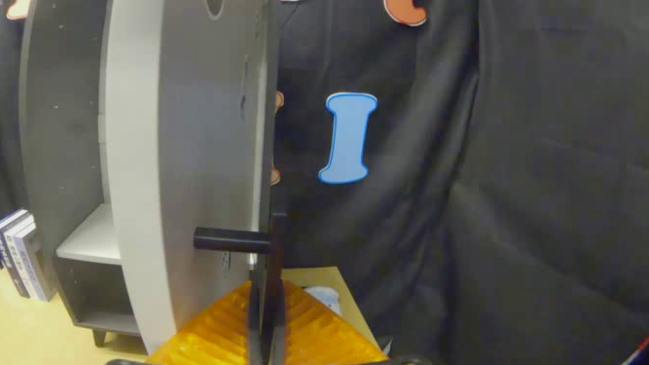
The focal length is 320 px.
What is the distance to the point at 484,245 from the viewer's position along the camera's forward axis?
33.91 inches

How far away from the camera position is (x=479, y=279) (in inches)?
34.13

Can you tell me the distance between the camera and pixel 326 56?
0.790 metres

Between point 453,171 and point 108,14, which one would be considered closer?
point 108,14

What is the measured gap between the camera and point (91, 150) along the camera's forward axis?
54.8 centimetres

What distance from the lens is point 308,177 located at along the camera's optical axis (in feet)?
3.014

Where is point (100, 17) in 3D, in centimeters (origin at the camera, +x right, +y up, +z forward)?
(-47.3, 41.4, 47.6)

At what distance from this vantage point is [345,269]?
1.093m

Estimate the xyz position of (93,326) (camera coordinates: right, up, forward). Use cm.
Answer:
(-42.1, -33.6, 43.5)

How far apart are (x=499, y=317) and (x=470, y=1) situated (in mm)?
1100

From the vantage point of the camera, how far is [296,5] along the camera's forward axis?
713mm

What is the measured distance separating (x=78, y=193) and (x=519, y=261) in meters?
1.071

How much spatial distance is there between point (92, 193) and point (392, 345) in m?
1.351

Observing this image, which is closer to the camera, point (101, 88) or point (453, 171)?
point (101, 88)

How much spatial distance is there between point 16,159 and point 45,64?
2.062ft

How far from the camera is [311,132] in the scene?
0.865 meters

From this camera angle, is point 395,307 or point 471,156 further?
point 395,307
